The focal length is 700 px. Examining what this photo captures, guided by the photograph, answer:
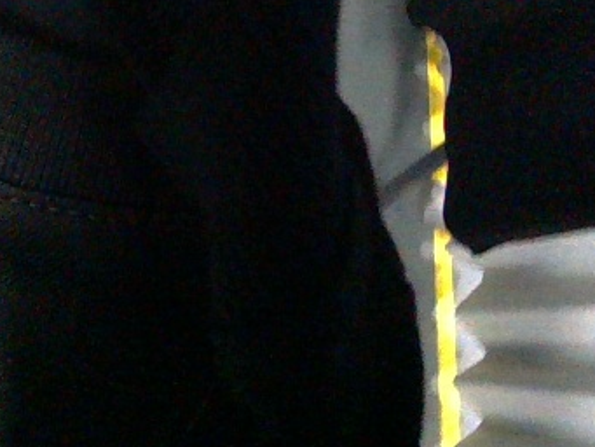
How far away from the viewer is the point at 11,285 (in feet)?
0.257

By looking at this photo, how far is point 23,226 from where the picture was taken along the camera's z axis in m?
0.076

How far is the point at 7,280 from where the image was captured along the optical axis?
0.257 feet

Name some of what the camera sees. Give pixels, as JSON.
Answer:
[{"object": "yellow strip", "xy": [447, 322]}]

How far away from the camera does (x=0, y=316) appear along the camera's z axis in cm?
7.9
